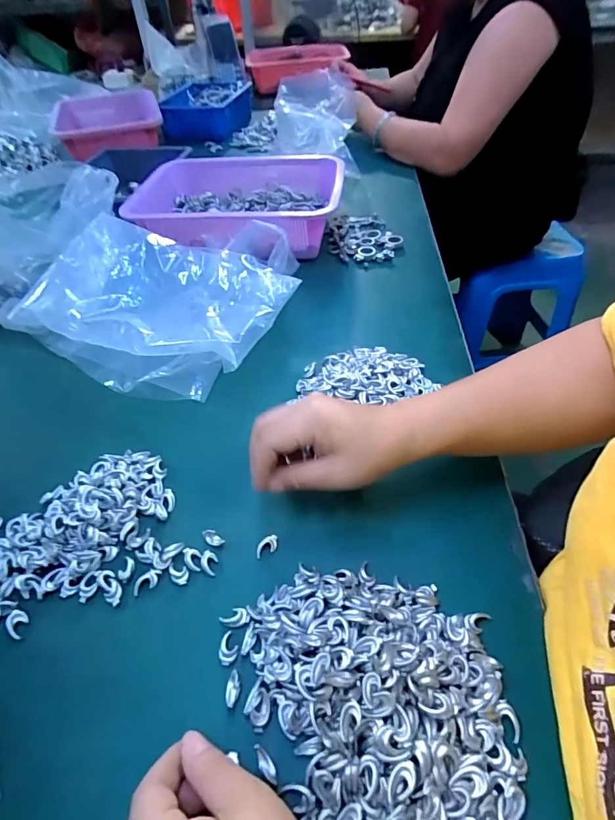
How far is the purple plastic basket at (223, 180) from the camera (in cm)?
68.6
